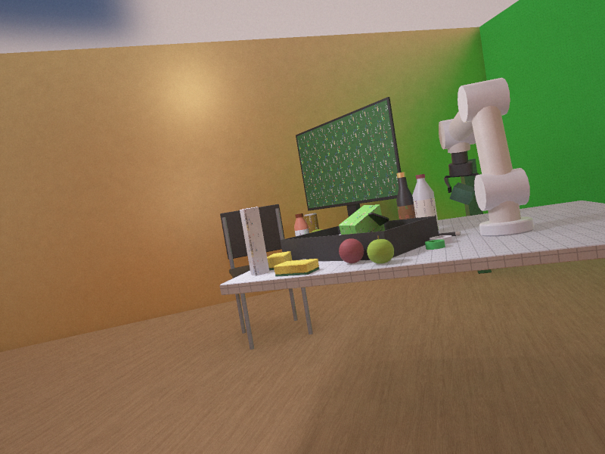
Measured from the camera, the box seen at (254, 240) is 1.17 m away.
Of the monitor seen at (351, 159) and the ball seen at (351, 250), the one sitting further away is the monitor.
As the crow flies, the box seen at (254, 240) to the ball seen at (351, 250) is 0.28 m.
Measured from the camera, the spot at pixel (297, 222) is 1.51 m away.
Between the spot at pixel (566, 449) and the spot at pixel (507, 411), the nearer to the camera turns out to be the spot at pixel (566, 449).
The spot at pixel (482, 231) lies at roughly 1.20 m from the camera.
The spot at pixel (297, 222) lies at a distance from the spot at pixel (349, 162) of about 0.37 m.
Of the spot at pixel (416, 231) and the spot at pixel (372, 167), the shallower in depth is the spot at pixel (416, 231).
